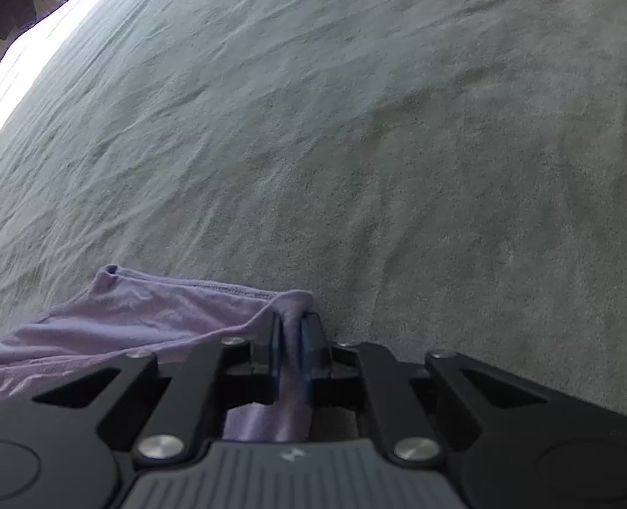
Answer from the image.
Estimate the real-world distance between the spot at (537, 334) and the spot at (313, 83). Close to 192 millimeters.
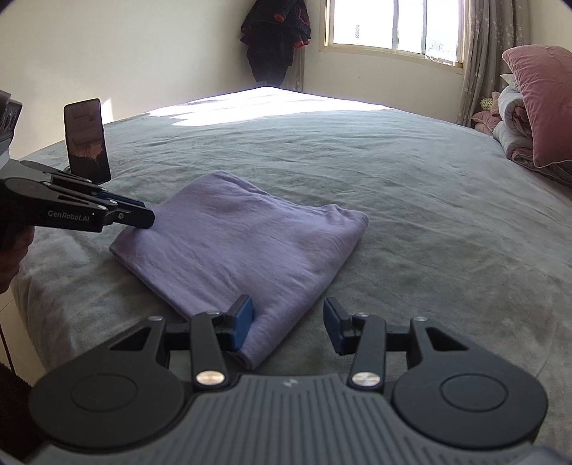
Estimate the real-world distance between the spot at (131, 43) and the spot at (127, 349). Close to 2007 millimeters.
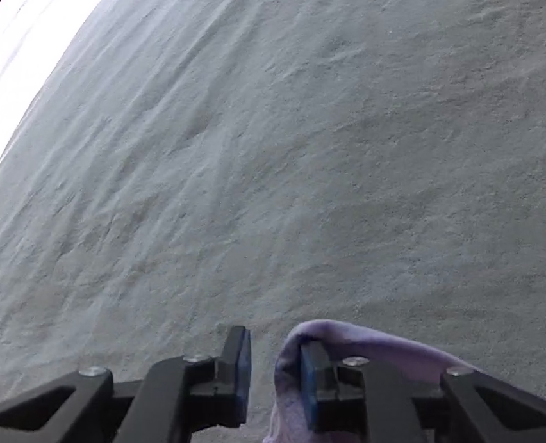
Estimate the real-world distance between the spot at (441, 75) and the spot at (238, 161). Close to 145 millimeters.
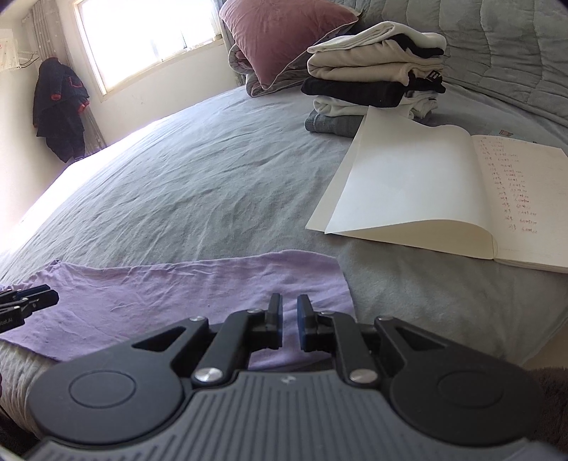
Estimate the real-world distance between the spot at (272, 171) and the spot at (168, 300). Close to 225 millimeters.
